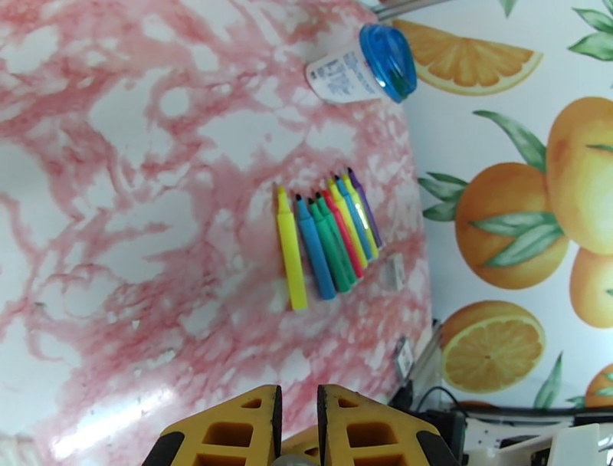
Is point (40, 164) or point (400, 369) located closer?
point (40, 164)

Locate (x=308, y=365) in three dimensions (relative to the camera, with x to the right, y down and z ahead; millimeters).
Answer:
(10, 140, 338)

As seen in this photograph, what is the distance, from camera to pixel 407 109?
2.060ft

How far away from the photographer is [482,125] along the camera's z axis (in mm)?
535

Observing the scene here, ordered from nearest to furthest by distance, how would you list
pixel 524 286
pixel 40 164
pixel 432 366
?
pixel 40 164 → pixel 524 286 → pixel 432 366

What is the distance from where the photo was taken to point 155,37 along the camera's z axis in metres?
0.21

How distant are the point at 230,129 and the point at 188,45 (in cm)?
8.9

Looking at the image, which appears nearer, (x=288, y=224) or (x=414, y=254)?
(x=288, y=224)

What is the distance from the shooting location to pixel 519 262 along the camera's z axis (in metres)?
0.55

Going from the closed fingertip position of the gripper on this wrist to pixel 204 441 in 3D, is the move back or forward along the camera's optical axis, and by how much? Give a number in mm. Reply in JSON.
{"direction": "back", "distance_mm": 30}

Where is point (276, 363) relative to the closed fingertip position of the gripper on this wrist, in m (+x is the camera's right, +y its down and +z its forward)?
(-0.025, 0.076, 0.213)

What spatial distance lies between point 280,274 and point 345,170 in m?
0.17

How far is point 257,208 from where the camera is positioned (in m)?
0.29

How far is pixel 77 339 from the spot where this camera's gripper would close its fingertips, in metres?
0.17

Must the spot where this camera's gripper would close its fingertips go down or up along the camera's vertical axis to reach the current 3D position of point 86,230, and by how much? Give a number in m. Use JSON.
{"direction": "up", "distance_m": 0.052}

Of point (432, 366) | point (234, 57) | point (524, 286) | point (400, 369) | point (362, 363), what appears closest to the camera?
point (234, 57)

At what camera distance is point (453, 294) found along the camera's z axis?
2.206ft

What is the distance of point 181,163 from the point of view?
0.23 m

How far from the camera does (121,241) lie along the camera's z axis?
0.20 meters

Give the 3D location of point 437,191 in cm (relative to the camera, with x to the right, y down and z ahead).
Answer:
(29.0, -9.6, 64.0)

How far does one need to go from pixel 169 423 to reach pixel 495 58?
742mm

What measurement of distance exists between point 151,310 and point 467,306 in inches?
26.37

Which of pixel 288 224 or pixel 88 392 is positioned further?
pixel 288 224

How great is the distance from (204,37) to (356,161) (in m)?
0.26

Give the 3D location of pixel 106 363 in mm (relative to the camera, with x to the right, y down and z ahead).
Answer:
(-133, 87, 179)

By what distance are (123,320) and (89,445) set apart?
10.6 centimetres

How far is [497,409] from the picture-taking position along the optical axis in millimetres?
646
